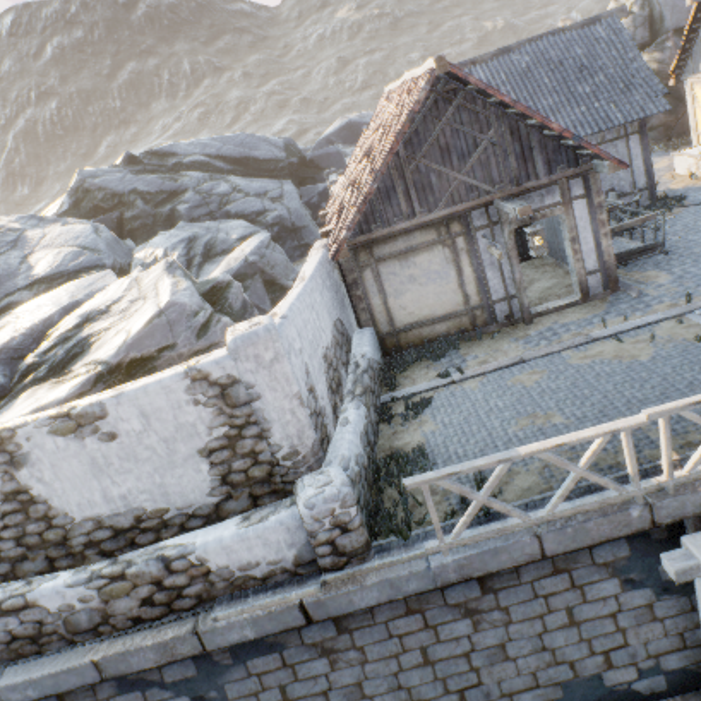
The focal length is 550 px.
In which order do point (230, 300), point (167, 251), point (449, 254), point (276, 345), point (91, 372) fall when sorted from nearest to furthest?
point (276, 345) < point (91, 372) < point (449, 254) < point (230, 300) < point (167, 251)

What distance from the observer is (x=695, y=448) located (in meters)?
7.81

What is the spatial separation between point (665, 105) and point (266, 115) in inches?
2529

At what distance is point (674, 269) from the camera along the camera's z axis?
12.8 m

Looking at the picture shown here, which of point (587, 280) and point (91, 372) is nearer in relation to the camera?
point (91, 372)

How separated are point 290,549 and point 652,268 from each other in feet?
35.7

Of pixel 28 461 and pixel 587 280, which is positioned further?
pixel 587 280

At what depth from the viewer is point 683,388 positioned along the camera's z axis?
8996 mm

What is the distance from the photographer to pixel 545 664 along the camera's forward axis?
8029 millimetres

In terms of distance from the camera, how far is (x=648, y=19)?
23523mm

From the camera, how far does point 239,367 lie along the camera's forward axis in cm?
756

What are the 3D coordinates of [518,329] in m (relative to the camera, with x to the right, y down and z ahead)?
(3.76, -0.54, 12.50)

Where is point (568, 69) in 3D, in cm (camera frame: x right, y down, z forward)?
(669, -868, 1612)

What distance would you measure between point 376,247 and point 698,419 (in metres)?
6.93

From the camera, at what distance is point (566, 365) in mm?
10578

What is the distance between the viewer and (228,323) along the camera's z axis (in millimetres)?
12513

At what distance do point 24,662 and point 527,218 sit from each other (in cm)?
1166

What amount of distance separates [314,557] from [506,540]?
8.21ft

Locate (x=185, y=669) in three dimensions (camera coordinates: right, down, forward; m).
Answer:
(-2.26, 4.28, 8.03)

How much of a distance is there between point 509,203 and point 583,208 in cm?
227

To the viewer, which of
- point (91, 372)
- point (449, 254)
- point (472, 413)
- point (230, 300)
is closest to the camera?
point (472, 413)

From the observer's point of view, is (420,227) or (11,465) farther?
(420,227)

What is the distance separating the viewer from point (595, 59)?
1609 cm
